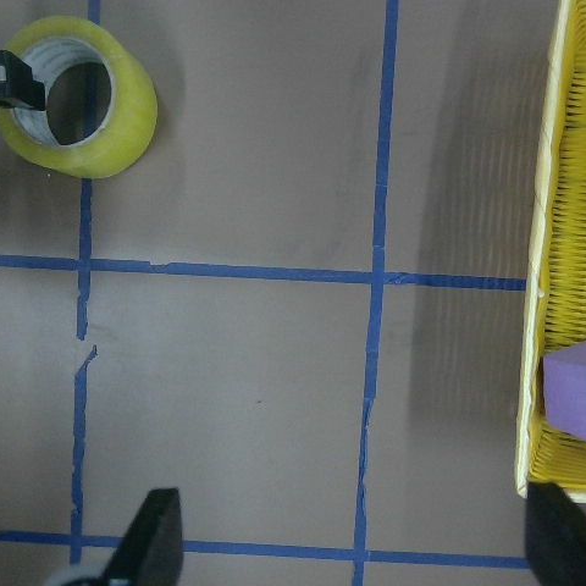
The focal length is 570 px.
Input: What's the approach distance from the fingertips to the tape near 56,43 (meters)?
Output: 0.281 m
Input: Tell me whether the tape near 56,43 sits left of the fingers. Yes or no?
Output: Yes
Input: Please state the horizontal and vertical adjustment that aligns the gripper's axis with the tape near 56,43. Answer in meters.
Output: Left 0.201 m; up 0.216 m
